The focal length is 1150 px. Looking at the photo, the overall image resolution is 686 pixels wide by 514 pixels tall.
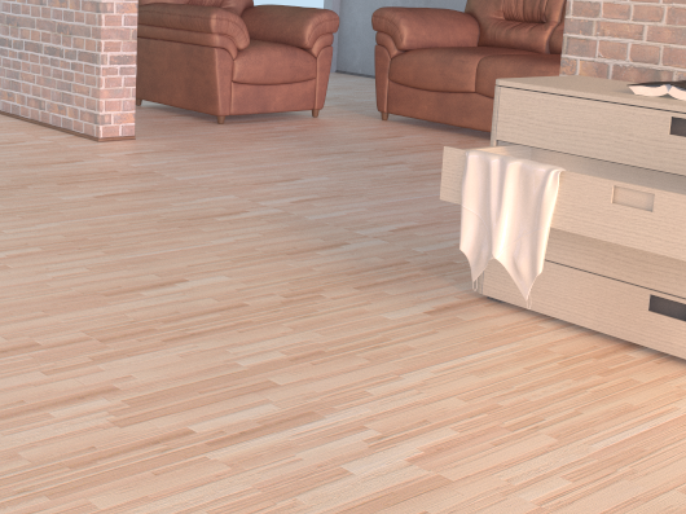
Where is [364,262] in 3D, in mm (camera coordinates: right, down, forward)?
(65, 15, 3536)

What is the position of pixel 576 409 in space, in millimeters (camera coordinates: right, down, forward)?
(492, 321, 2468)

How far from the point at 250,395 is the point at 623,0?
1661 mm

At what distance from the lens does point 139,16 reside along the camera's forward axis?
6.38m

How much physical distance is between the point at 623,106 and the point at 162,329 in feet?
4.08

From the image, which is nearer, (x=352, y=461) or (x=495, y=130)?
(x=352, y=461)

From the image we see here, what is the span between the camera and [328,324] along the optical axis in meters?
2.92

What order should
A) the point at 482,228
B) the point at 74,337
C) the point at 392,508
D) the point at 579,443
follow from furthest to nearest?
the point at 482,228
the point at 74,337
the point at 579,443
the point at 392,508

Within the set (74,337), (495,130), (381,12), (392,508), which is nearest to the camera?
(392,508)

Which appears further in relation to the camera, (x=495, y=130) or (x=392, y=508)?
(x=495, y=130)

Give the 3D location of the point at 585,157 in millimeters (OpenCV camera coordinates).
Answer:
(610, -252, 2910)

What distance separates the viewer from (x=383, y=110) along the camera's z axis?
21.8 ft

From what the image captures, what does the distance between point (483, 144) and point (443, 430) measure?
387 centimetres

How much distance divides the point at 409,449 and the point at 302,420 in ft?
0.77

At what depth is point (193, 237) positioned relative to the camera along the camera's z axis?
3700mm

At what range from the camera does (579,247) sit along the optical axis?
295 centimetres

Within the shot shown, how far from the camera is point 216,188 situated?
177 inches

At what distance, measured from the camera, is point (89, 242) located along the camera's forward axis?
355 cm

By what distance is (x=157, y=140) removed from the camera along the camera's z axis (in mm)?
5523

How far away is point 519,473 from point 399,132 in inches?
167

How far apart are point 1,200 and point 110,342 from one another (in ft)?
5.20

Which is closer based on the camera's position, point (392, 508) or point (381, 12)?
point (392, 508)

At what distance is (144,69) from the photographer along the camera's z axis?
6501mm
